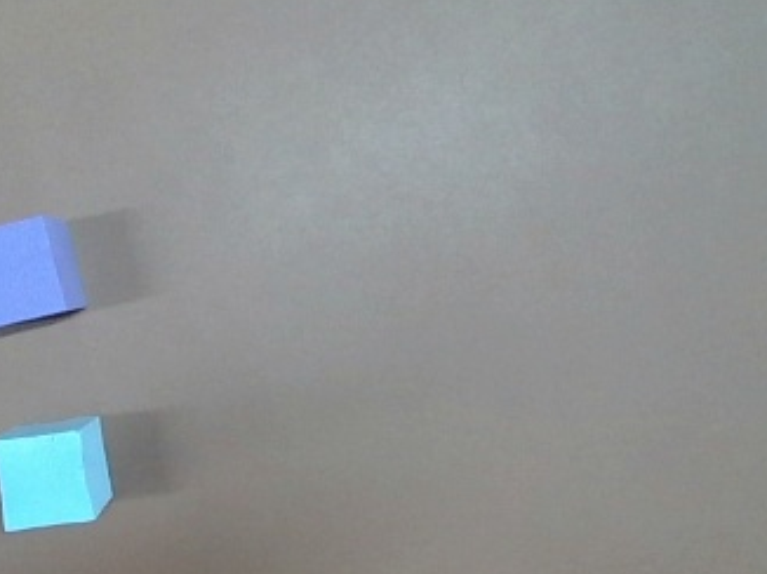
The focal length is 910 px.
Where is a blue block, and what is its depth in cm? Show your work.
Location: (17, 269)
Opposite edges: (7, 225), (30, 321)
Size in the image = sqrt((30 - 7)**2 + (321 - 225)**2) = 99 px
Actual size ~ 5.9 cm
Depth = focal length * actual size / size in the image = 910 * 5.9 / 99 = 54.2 cm
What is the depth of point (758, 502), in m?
0.638
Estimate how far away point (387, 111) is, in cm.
60.0
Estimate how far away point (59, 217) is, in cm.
60.8
